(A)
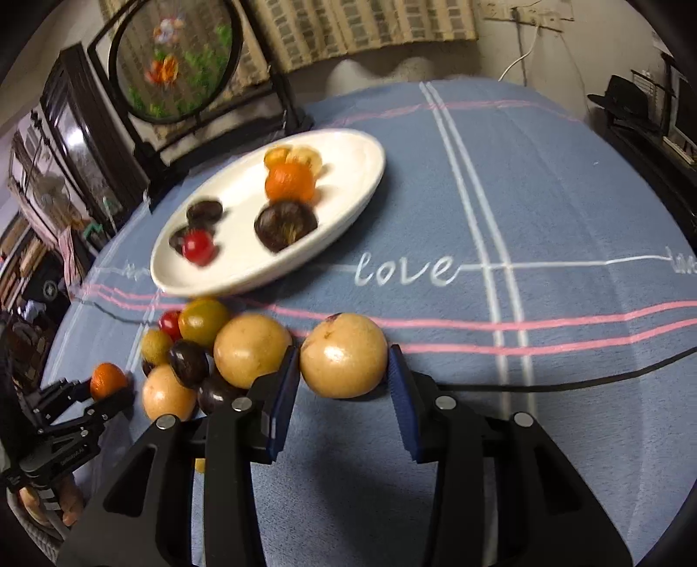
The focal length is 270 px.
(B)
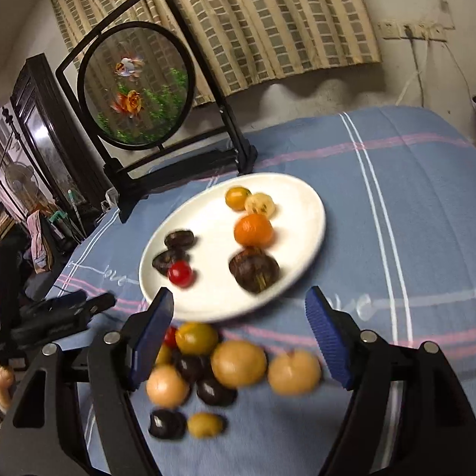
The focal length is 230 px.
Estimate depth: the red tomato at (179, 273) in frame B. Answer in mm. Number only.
271
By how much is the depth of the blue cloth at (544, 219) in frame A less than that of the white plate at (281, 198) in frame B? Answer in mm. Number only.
188
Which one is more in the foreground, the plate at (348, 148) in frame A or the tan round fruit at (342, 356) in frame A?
tan round fruit
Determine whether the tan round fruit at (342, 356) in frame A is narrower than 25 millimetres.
nope
